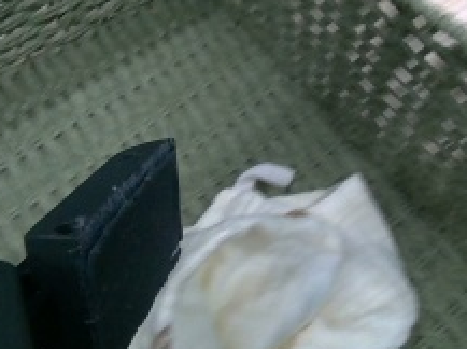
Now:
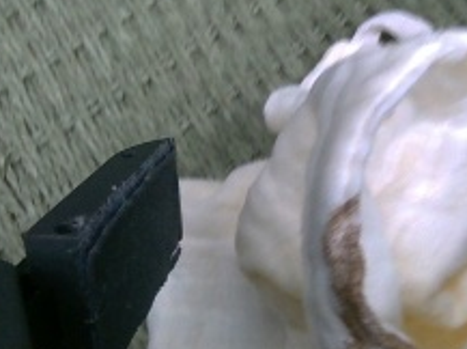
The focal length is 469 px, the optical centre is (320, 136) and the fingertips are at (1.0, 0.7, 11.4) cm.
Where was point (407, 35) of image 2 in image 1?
[273, 181]
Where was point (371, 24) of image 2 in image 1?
[246, 175]
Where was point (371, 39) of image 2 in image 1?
[247, 186]
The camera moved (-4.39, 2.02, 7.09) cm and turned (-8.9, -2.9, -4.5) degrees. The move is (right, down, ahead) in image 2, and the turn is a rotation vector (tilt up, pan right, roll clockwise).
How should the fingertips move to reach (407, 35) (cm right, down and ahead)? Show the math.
In image 1: (273, 181)
Lens distortion: small
Corrected for the turn = (273, 181) rotated by (8.9, 2.9, 4.5) degrees = (296, 105)
Parallax in x = 296 - 407 = -111 px
Pixels from centre = 296 - 320 = -24 px
Depth = (focal length * move right - pixels from centre * move ahead) / parallax = (469 * (-4.39) - (-24) * 7.09) / (-111) = (-2058.91 - (-170.16)) / (-111) = -1888.75 / (-111) = 17.0 cm
Right of the camera = (x - centre x) * depth / focal length = (407 - 320) * 17.0 / 469 = 3.2 cm
Down from the camera = (y - centre y) * depth / focal length = (35 - 136) * 17.0 / 469 = -3.7 cm
From the fingertips = (right, down, depth) - fingertips = (3.2, -3.7, 17.0) - (1.0, 0.7, 11.4) = (2.2, -4.4, 5.6) cm
Would the fingertips close on that exact spot? no
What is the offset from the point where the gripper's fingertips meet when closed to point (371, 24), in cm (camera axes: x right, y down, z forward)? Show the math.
In image 1: (246, 175)
Lens distortion: small
Corrected for the turn = (246, 175) rotated by (8.9, 2.9, 4.5) degrees = (270, 97)
Parallax in x = 270 - 371 = -101 px
Pixels from centre = 270 - 320 = -50 px
Depth = (focal length * move right - pixels from centre * move ahead) / parallax = (469 * (-4.39) - (-50) * 7.09) / (-101) = (-2058.91 - (-354.5)) / (-101) = -1704.41 / (-101) = 16.9 cm
Right of the camera = (x - centre x) * depth / focal length = (371 - 320) * 16.9 / 469 = 1.8 cm
Down from the camera = (y - centre y) * depth / focal length = (24 - 136) * 16.9 / 469 = -4.0 cm
From the fingertips = (right, down, depth) - fingertips = (1.8, -4.0, 16.9) - (1.0, 0.7, 11.4) = (0.8, -4.7, 5.5) cm
Would the fingertips close on that exact spot? no
